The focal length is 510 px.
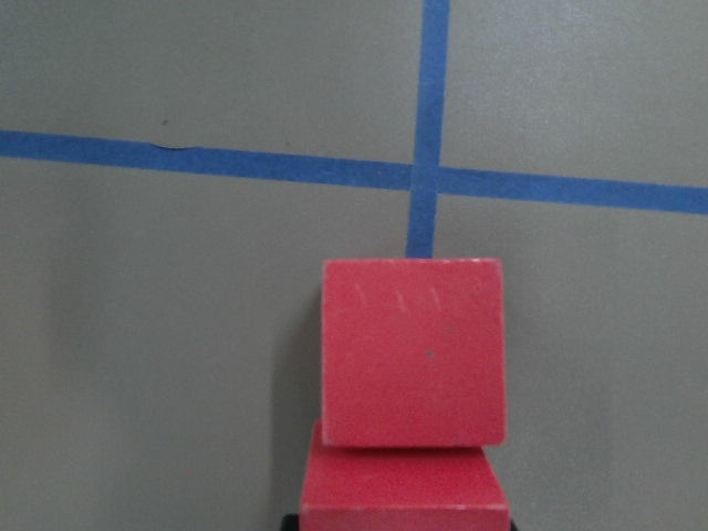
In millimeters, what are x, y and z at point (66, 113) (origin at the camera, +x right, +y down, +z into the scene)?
(-110, -57, 194)

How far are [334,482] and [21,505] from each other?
135 mm

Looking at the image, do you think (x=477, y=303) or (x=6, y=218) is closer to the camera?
(x=477, y=303)

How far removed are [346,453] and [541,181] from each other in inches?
4.72

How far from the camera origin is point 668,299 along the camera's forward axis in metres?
0.188

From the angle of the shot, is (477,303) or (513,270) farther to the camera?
(513,270)

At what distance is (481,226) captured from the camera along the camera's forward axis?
190 millimetres

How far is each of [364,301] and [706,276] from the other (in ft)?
0.448

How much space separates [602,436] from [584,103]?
124 mm

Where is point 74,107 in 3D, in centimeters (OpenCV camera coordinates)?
(-10.7, -5.9, 19.4)

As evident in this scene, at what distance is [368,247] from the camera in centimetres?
19.0

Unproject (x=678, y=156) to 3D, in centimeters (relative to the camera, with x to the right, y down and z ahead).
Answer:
(12.1, -4.0, 19.0)

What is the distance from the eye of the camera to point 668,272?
0.189m

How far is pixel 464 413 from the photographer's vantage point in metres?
0.138

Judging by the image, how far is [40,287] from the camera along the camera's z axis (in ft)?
0.627

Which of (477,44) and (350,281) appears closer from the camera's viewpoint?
(350,281)

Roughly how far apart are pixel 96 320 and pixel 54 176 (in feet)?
0.187

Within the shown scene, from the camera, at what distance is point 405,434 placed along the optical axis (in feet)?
0.451

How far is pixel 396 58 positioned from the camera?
0.193m

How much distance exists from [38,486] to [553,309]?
0.201 metres

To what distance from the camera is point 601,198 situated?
7.48 inches
